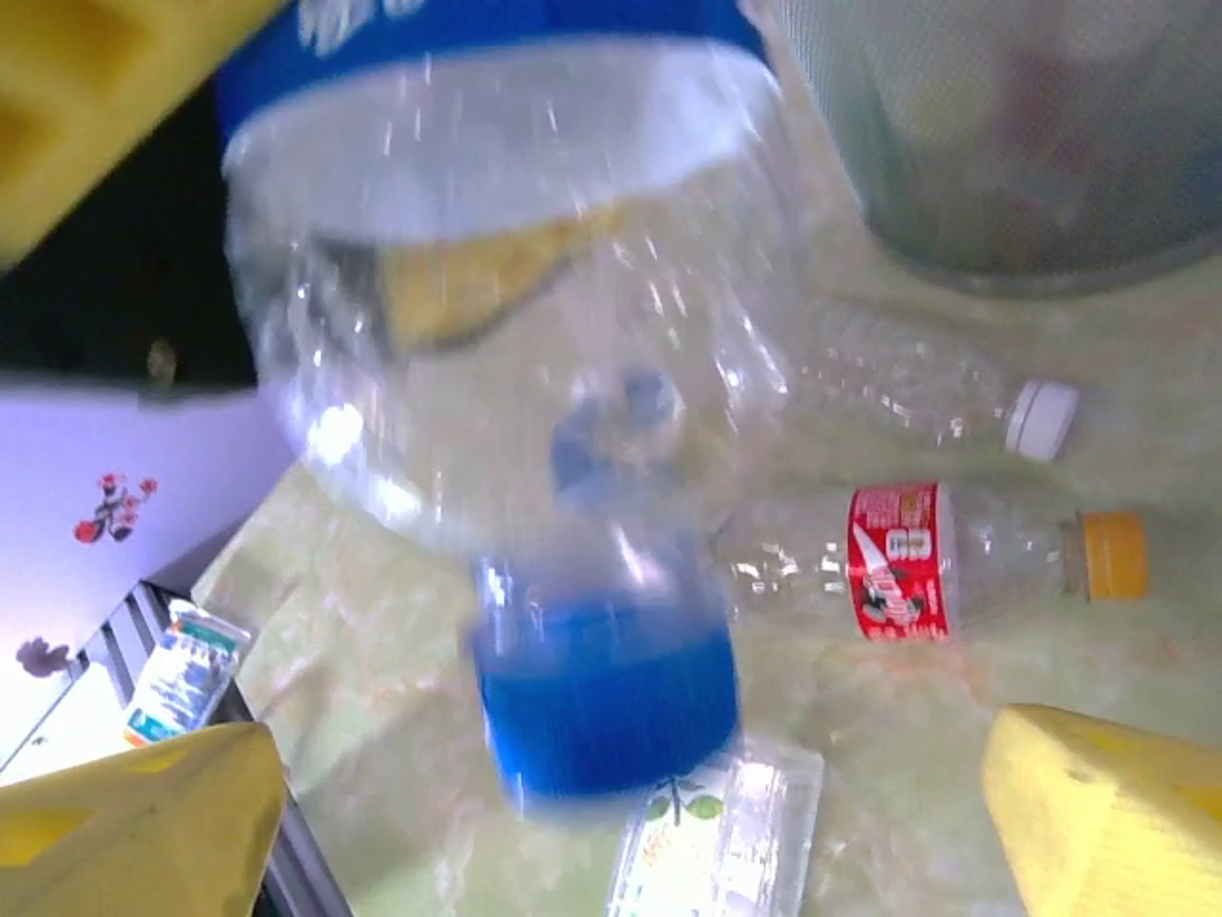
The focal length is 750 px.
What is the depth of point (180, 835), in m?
0.07
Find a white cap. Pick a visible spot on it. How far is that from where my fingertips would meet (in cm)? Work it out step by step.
Where the fingertips would meet: pixel (630, 751), depth: about 9.3 cm
White cap: pixel (1041, 415), depth: about 29.4 cm
Ahead = object depth - fingertip depth = 29.4 - 9.3 = 20.1 cm
Right of the fingertips: about 16.8 cm
Down from the fingertips: about -5.4 cm
Straight-line distance = sqrt(ahead^2 + right^2 + down^2) = sqrt(20.1^2 + 16.8^2 + (-5.4)^2) = 26.7 cm
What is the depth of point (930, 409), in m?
0.33
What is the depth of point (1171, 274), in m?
0.33
